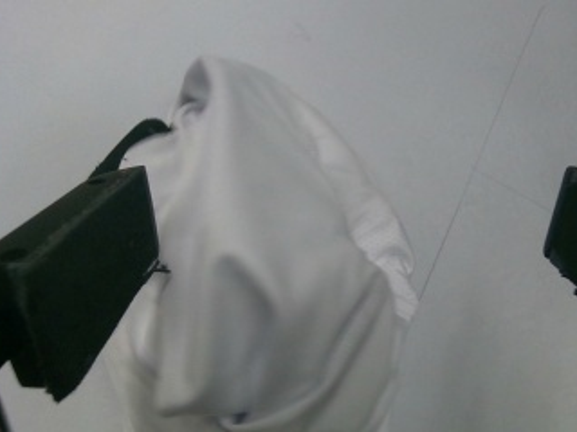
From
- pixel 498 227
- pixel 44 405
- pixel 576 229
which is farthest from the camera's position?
pixel 498 227

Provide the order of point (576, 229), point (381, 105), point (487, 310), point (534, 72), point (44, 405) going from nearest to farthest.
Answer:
1. point (576, 229)
2. point (44, 405)
3. point (487, 310)
4. point (381, 105)
5. point (534, 72)

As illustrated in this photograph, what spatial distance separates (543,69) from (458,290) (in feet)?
0.633

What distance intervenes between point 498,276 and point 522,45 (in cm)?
19.0

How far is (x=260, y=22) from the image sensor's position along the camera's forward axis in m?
0.264

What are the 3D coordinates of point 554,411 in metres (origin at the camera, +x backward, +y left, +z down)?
(-0.170, -0.124, 0.091)

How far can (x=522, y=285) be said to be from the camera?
0.642 feet

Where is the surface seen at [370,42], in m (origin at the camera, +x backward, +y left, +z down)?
(-0.264, -0.057, -0.120)

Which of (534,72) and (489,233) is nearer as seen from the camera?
(489,233)

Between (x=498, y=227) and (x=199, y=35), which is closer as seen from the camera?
(x=498, y=227)

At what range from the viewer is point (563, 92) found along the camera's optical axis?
0.260m

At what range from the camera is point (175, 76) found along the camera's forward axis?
239 millimetres

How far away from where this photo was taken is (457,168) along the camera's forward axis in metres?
0.224

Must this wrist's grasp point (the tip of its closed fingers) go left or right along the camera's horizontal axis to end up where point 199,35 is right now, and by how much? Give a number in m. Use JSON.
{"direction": "left", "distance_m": 0.071}

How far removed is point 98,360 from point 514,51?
1.061 ft

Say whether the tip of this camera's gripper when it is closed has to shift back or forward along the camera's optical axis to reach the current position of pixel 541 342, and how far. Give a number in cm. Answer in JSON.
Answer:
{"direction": "forward", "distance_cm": 7.6}

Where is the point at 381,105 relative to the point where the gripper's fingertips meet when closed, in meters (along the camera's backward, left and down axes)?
(-0.134, -0.043, -0.065)

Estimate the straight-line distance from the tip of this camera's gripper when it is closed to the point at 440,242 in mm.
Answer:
118

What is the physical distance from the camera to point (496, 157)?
230 millimetres

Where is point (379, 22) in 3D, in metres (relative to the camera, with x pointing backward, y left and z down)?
(-0.273, -0.065, -0.138)

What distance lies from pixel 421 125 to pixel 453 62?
6.7 cm

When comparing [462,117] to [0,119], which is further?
[462,117]

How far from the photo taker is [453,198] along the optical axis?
21.5 centimetres

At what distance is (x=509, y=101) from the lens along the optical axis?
0.252 m

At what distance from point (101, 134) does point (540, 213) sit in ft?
0.819

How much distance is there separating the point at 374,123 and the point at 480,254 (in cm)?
9.8

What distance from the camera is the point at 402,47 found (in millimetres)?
264
